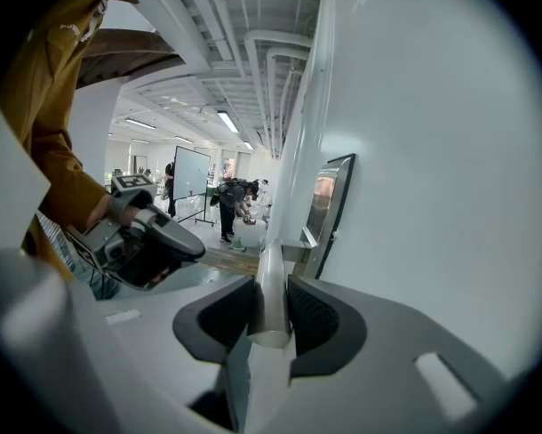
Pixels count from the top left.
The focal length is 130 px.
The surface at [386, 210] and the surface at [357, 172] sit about 0.053 m from each other.
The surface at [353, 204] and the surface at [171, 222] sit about 0.224 m from each other.
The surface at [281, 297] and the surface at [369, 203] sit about 0.094 m from each other.
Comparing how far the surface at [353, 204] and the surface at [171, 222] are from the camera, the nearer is the surface at [353, 204].
